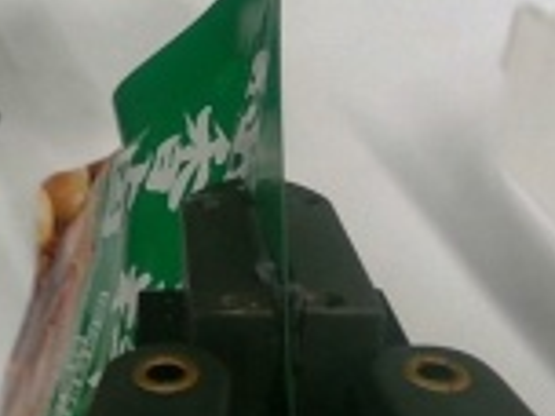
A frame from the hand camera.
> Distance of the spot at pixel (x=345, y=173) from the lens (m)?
0.325 m.
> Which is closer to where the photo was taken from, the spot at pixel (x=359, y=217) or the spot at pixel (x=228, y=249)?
The spot at pixel (x=228, y=249).
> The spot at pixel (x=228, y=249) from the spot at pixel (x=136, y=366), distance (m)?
0.025 m.
